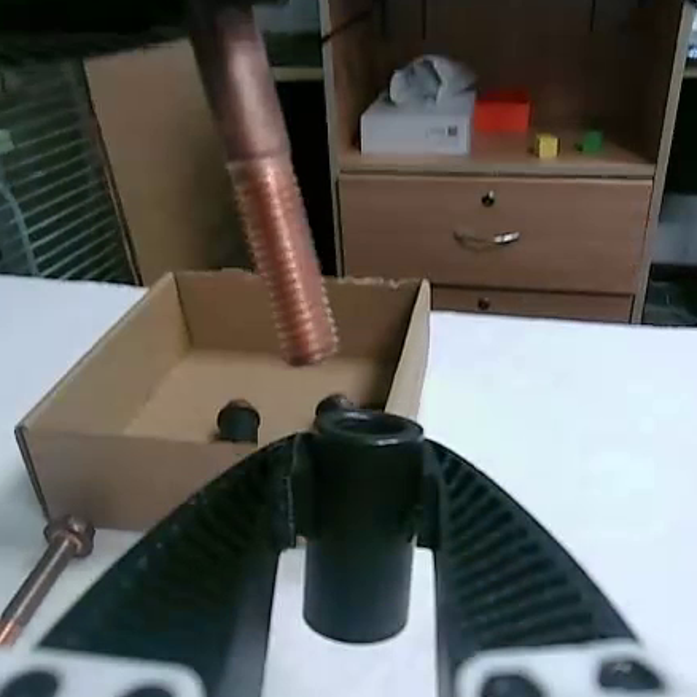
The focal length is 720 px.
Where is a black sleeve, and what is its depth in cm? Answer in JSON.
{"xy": [362, 517], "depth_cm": 12.2}
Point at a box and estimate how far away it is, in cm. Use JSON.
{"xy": [132, 392], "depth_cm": 36.8}
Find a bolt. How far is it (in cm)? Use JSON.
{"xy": [264, 201], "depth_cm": 10.2}
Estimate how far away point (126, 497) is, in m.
0.294
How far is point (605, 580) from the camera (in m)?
0.274
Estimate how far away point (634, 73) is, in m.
1.221
